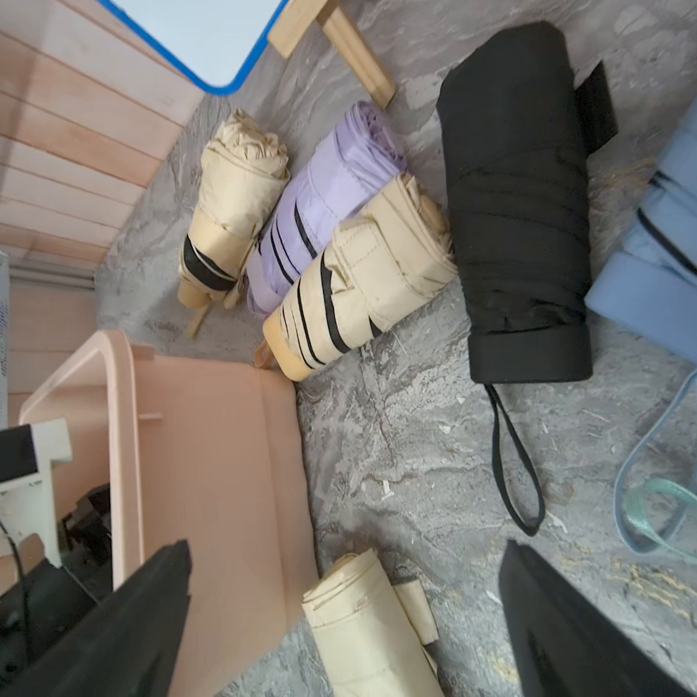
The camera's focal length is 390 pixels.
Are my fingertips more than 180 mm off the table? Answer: no
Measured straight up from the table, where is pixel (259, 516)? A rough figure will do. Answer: It's 57 mm up.
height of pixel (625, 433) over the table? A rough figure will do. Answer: Its height is 0 mm.
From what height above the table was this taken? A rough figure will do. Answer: It's 212 mm up.
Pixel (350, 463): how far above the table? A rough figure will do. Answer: It's 0 mm up.
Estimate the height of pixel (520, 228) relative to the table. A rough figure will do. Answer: It's 34 mm up.
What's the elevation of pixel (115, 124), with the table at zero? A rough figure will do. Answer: It's 53 mm up.
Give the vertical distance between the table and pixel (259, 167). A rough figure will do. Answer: Its height is 39 mm.
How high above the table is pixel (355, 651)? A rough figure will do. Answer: It's 41 mm up.
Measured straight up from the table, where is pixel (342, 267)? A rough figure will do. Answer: It's 44 mm up.
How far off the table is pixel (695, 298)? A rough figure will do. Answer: It's 28 mm up.
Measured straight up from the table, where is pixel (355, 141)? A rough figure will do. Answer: Its height is 46 mm.
